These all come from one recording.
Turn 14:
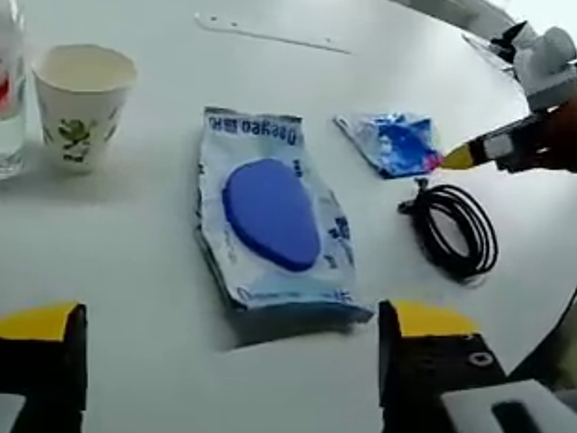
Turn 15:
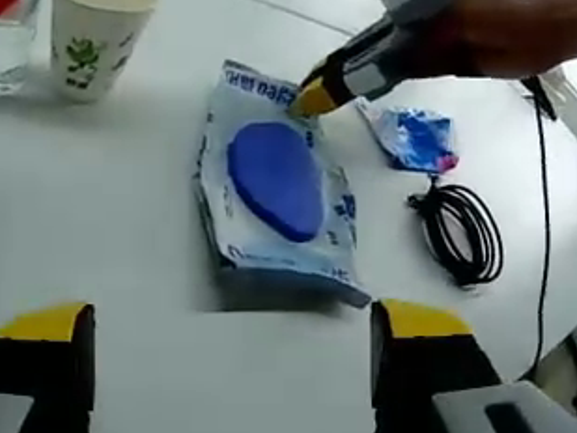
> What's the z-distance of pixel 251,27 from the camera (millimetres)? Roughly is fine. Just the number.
447
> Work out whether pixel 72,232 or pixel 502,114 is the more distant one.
pixel 502,114
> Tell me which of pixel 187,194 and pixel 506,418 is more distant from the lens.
pixel 187,194
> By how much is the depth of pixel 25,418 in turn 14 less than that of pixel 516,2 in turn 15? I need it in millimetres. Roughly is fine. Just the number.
169
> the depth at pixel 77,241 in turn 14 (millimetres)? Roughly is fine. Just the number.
235
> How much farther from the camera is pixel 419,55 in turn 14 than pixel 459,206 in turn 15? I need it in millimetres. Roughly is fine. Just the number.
469
